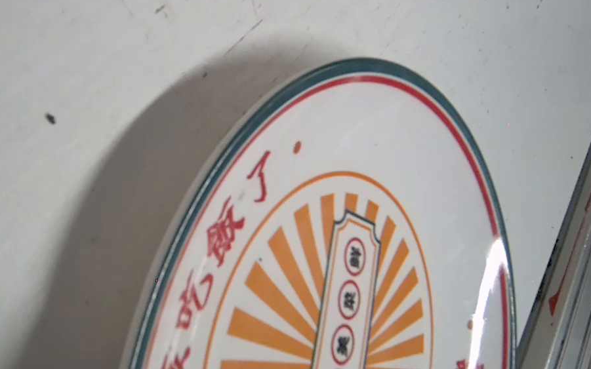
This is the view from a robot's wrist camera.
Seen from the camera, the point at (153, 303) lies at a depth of 0.086m.
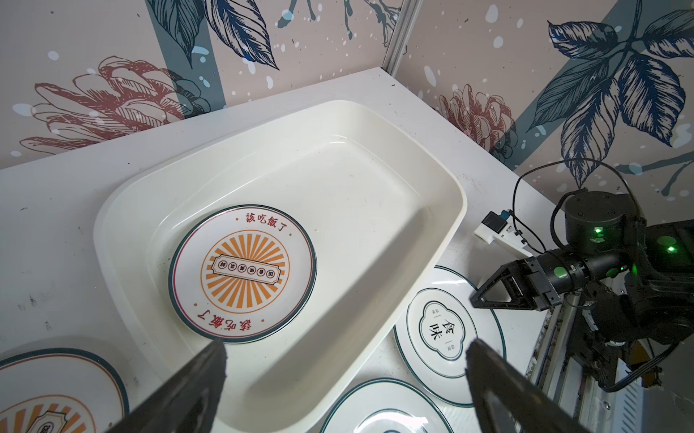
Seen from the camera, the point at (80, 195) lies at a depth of 0.354m.
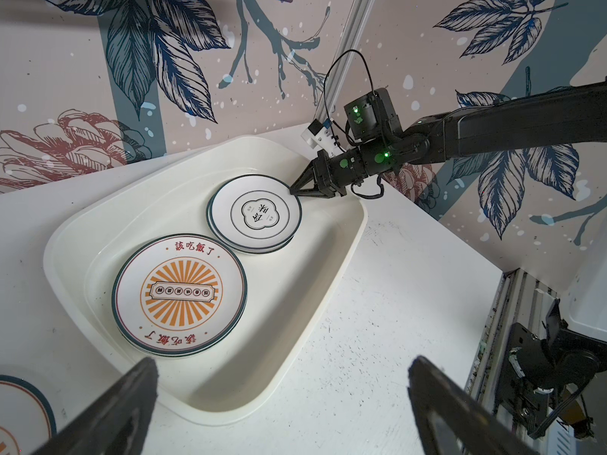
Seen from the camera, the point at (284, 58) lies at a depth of 0.674m.
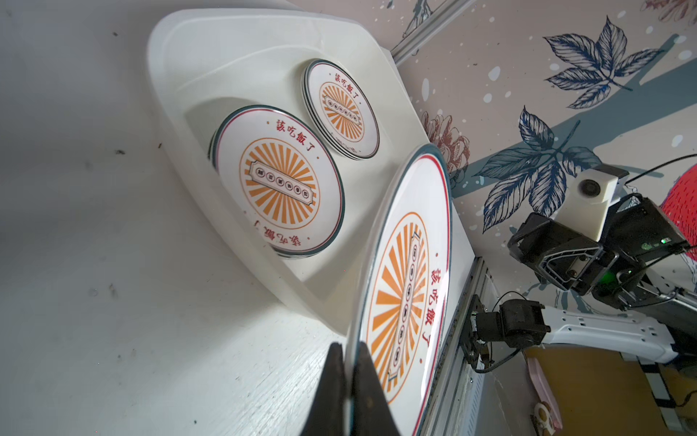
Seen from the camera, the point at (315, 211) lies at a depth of 0.326m.
